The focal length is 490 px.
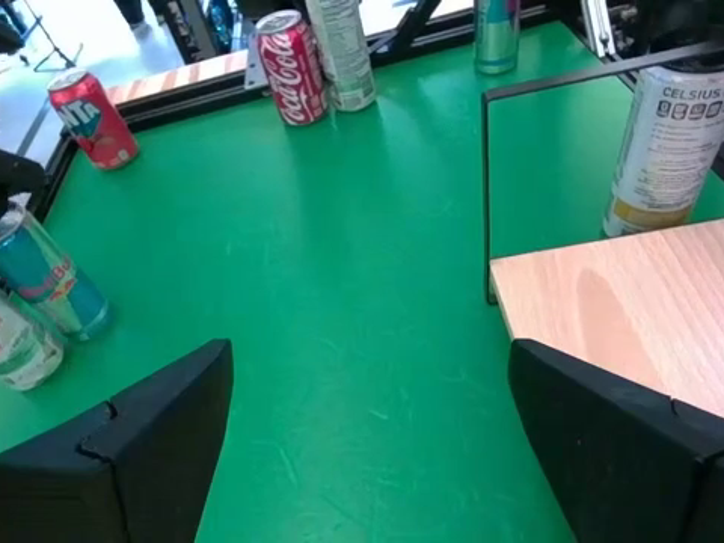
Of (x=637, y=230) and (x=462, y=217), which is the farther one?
(x=462, y=217)

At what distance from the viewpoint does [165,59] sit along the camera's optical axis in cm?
297.1

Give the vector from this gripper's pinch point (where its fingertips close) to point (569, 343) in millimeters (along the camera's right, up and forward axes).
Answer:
(126, -24, 202)

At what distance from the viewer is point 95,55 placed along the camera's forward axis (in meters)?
3.297

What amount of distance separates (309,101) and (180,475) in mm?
580

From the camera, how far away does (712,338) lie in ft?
0.973

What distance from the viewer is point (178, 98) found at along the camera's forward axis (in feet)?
2.406

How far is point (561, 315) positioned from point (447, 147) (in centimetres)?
27.5

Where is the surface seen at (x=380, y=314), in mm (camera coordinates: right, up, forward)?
(14, -36, 408)

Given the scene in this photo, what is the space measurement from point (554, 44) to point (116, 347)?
0.628m

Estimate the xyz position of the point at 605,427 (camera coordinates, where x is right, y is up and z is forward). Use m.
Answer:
(0.037, -0.024, 0.077)

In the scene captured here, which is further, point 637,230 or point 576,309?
point 637,230

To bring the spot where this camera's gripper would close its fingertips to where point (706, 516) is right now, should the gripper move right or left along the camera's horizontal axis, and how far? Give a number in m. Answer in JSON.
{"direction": "right", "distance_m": 0.039}

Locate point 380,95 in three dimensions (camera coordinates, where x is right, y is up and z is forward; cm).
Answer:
(2.3, 22.8, 63.9)

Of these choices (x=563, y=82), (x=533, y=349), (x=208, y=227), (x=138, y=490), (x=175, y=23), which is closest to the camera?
(x=138, y=490)

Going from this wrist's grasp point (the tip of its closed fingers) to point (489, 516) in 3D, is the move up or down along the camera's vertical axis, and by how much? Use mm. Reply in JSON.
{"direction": "down", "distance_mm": 126}

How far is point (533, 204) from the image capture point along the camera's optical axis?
1.515ft

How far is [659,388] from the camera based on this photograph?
0.920 feet

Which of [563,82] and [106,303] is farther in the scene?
[106,303]

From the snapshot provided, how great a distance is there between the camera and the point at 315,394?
36.8 centimetres

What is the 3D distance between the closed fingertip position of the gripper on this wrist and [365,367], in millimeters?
272

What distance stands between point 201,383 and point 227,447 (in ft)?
0.970

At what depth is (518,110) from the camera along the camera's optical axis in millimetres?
563

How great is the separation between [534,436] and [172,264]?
0.464 metres

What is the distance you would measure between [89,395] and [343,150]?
371 mm

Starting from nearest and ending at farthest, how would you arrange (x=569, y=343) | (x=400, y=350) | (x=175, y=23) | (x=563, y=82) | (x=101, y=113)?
(x=563, y=82), (x=569, y=343), (x=400, y=350), (x=101, y=113), (x=175, y=23)

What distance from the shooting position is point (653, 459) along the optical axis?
68 mm
